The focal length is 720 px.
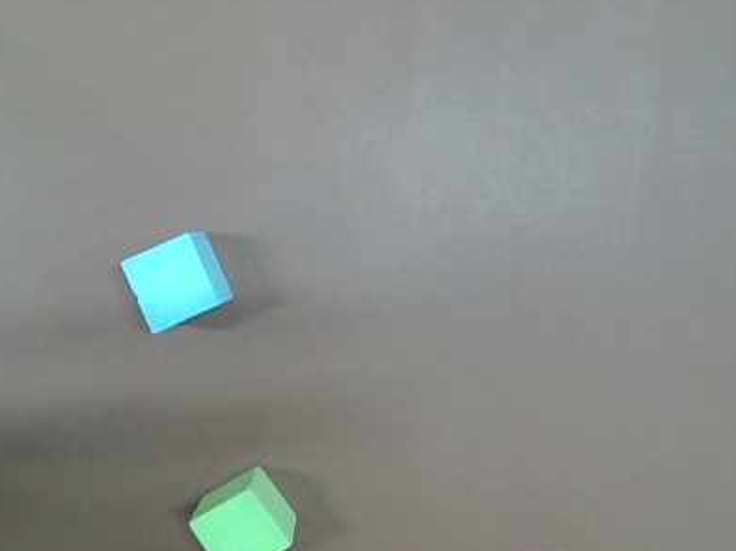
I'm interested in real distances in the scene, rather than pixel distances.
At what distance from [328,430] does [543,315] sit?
0.21 metres

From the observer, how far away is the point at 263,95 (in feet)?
1.98

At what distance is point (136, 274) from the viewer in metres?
0.56

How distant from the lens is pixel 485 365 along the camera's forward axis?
62.0cm

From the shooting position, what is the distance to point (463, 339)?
61.9cm

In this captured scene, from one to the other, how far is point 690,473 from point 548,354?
0.550 ft

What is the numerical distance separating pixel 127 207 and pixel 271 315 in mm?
151

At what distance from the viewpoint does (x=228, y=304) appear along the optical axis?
2.018 feet

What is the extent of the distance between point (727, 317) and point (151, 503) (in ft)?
1.73

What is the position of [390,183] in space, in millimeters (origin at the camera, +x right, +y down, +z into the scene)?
(19, -77, 609)

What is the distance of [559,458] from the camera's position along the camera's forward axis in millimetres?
626

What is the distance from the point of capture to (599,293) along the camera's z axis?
616mm

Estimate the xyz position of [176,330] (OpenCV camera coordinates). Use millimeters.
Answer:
(-164, 47, 616)

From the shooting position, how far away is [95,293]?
0.61m

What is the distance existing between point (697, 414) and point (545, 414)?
13.4 cm

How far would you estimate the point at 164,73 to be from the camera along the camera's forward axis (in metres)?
0.60

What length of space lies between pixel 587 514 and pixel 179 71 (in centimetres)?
51.9

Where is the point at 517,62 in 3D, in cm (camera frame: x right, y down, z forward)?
(12.3, -17.6, 60.3)
